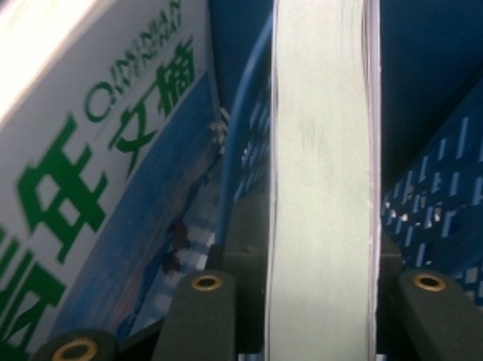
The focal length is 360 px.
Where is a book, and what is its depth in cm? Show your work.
Position in the image: (325, 190)
Endpoints: (272, 198), (379, 199)
Size in pixels = √((379 − 272)² + (199 − 198)²) = 107 px
True size ≈ 2.1 cm
Depth = focal length × true size ÷ size in pixels = 360 × 2.1 ÷ 107 = 7.1 cm
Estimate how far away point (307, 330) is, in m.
0.068
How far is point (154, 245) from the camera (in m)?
0.229
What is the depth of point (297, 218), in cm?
7.0
